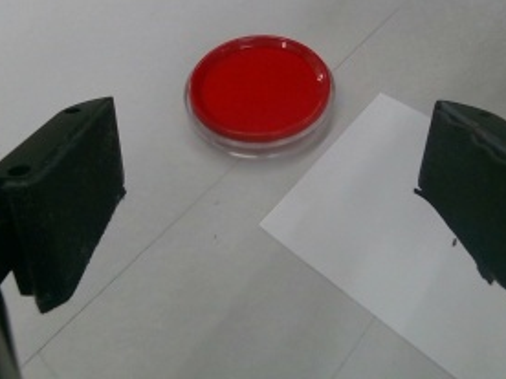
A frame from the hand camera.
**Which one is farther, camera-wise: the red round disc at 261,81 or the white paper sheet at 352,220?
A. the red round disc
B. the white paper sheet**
A. the red round disc

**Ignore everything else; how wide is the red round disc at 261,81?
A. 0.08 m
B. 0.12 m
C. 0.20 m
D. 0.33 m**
A. 0.08 m

